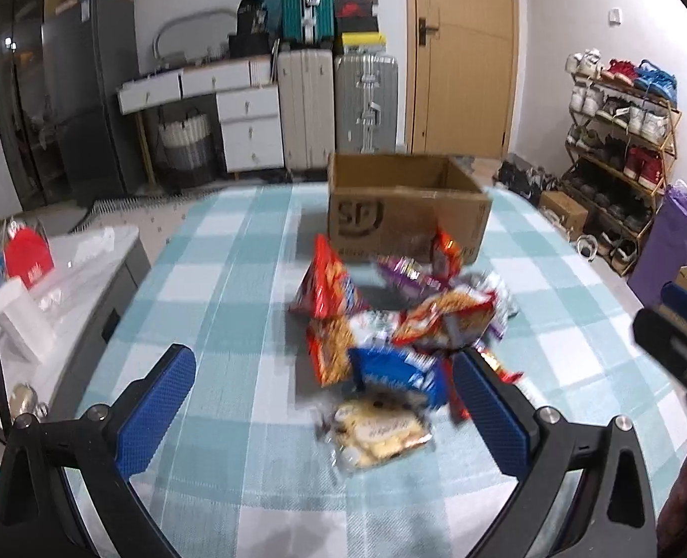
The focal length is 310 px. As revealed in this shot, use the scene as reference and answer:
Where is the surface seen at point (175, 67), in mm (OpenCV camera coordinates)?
(-1341, -1707, 1789)

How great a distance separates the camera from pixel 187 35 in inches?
64.20

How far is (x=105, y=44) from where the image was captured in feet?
4.072

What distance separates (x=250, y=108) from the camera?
181.1 centimetres

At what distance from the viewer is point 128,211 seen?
6.406 ft

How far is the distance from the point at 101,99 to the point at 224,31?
42.24 inches

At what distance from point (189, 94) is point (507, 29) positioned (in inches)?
118.24

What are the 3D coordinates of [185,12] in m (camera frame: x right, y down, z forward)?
(-1.199, -2.081, 1.489)

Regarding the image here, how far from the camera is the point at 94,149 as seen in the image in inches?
67.15

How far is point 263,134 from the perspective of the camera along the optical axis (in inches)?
76.11

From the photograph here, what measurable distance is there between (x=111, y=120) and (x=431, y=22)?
283.6 centimetres

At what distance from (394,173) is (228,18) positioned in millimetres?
2191

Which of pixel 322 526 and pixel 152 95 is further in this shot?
pixel 152 95

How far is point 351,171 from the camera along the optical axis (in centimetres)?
64.6

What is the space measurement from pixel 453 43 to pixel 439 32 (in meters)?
0.178

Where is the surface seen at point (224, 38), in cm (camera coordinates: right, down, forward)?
(-88.3, -183.6, 170.0)

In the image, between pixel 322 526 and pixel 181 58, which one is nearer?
pixel 322 526

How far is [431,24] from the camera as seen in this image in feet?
6.582

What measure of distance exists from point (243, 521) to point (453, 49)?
3.258m

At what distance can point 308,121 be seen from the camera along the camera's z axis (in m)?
1.921
